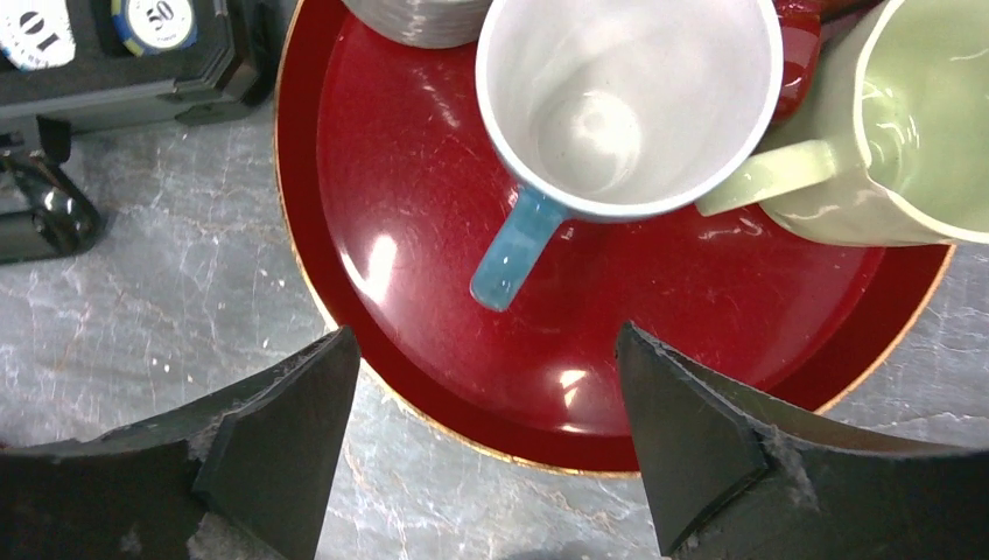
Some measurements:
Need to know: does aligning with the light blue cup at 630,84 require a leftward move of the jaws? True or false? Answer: False
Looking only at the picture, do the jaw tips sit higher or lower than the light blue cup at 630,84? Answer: Lower
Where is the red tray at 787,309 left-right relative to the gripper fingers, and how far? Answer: Right by 14.2 centimetres
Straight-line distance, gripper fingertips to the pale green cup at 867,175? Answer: Approx. 12.5 centimetres
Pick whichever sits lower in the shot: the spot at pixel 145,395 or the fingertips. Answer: The spot at pixel 145,395
